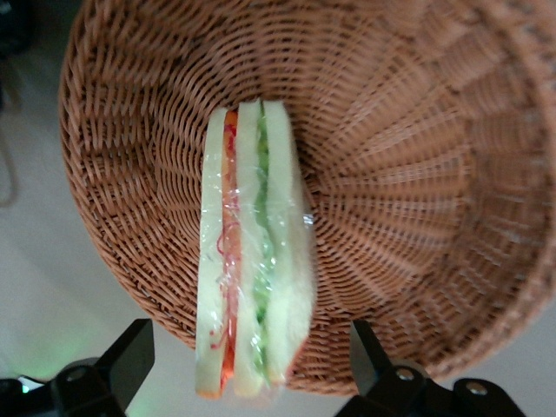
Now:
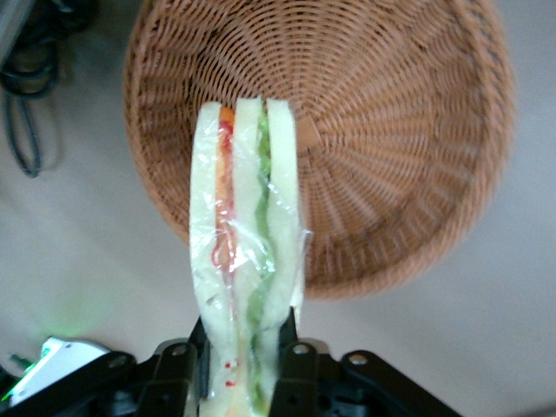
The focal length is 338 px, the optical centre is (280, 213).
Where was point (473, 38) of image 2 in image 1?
[530, 88]
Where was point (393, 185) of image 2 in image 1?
[408, 259]
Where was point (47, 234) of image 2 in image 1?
[9, 273]
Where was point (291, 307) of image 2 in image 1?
moved
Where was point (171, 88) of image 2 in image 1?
[126, 128]
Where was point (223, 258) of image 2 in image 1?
moved
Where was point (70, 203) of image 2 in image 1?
[31, 243]
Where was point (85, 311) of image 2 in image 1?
[55, 353]
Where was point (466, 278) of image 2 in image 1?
[496, 370]
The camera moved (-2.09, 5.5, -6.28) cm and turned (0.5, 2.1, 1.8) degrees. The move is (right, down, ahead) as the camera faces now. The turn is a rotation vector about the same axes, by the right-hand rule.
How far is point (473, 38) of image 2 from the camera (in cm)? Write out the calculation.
Match in image 1: (530, 88)
Lens distortion: small
With the camera's turn undone = (530, 88) rotated by (-0.5, -2.1, -1.8) degrees = (507, 87)
Parallax in y = 87 - 38 = 49 px
Pixels from centre = 87 - 213 = -126 px
Depth = (focal length * move down - pixels from centre * move ahead) / parallax = (338 * 5.5 - (-126) * (-6.28)) / 49 = (1859 - 791.28) / 49 = 1067.72 / 49 = 21.8 cm
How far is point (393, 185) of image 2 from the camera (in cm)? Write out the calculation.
Match in image 1: (408, 259)
Lens distortion: small
With the camera's turn undone = (408, 259) rotated by (-0.5, -2.1, -1.8) degrees = (396, 258)
Parallax in y = 258 - 185 = 73 px
Pixels from centre = 258 - 213 = 45 px
Depth = (focal length * move down - pixels from centre * move ahead) / parallax = (338 * 5.5 - 45 * (-6.28)) / 73 = (1859 - (-282.6)) / 73 = 2141.6 / 73 = 29.3 cm
